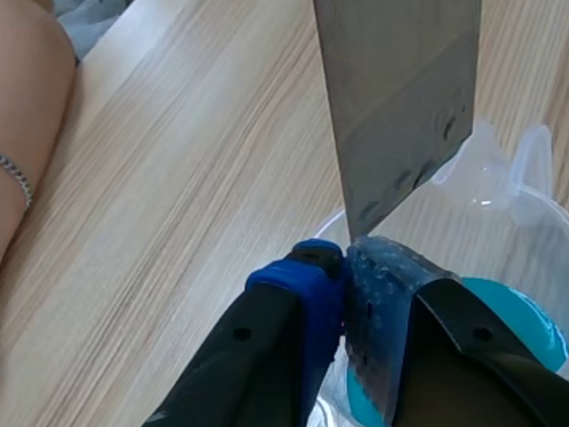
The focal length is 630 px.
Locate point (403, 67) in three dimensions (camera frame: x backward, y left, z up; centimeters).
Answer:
(-11.5, -2.2, 2.6)

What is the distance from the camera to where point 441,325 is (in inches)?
3.54

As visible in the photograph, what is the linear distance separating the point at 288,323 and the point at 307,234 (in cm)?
23.8

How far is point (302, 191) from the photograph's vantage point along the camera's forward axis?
1.162 feet

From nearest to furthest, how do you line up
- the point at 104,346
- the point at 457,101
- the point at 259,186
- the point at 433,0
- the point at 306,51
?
1. the point at 433,0
2. the point at 457,101
3. the point at 104,346
4. the point at 259,186
5. the point at 306,51

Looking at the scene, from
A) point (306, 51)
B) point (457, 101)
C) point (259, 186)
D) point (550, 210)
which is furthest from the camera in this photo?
point (306, 51)

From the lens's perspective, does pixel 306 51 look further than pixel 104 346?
Yes

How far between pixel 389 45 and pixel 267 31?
0.385 metres

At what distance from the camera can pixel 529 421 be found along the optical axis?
70 mm

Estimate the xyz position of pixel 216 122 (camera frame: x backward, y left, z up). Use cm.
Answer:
(-42.6, 4.5, 6.1)

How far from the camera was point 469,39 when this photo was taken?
0.127 meters

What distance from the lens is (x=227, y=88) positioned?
447 mm

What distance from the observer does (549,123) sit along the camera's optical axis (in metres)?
0.323

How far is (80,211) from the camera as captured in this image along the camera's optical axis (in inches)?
16.26

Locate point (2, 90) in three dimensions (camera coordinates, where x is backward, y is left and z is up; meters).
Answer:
(-0.451, 0.200, 0.087)

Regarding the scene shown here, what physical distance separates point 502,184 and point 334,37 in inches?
4.76

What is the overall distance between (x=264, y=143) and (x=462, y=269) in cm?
18.2

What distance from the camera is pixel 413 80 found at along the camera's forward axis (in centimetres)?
12.0

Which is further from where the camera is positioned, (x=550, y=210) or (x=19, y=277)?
(x=19, y=277)

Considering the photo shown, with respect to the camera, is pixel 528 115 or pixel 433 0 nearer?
pixel 433 0

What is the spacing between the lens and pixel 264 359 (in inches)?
3.28

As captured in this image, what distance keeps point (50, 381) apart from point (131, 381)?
5.0cm

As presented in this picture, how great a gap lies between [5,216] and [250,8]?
0.248 m
